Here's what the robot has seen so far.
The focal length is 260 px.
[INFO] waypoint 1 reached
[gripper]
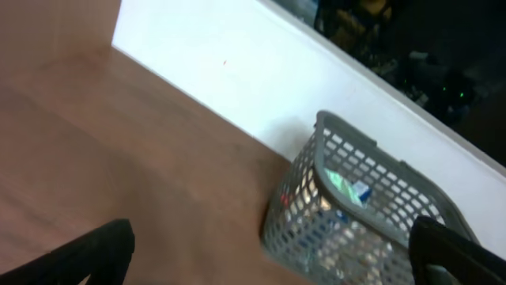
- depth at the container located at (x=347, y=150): 652 millimeters.
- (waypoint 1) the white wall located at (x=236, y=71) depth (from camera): 780 millimeters.
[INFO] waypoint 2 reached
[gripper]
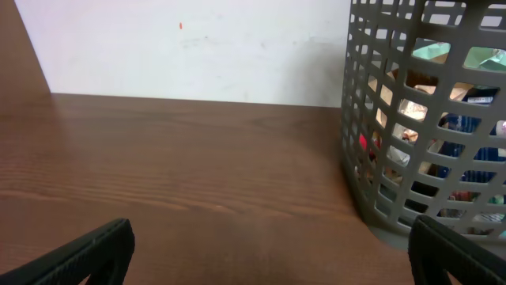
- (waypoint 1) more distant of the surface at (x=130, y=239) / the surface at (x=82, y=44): The surface at (x=82, y=44).
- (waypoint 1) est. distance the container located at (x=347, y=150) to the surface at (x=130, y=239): 626 millimeters.
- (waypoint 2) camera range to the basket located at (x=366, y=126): 292 millimeters.
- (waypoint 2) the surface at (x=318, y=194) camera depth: 357 millimeters.
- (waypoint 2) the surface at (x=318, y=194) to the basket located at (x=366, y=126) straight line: 117 millimeters.
